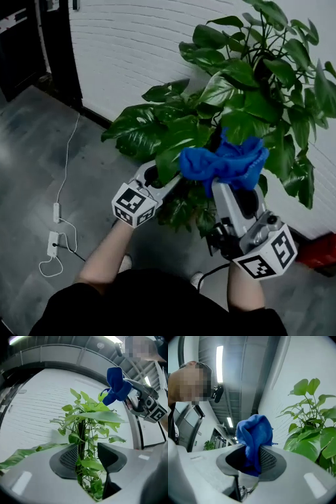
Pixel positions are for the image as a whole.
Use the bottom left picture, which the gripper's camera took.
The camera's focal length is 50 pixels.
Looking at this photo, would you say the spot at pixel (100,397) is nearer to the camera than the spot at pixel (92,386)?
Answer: yes
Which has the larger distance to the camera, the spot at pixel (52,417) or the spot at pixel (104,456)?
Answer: the spot at pixel (52,417)
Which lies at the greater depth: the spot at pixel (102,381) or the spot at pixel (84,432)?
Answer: the spot at pixel (102,381)
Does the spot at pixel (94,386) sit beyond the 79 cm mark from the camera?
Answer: yes
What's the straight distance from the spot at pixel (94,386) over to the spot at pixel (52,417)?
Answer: about 151.4 cm
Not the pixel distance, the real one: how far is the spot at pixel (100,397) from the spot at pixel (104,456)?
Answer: about 45.8 cm
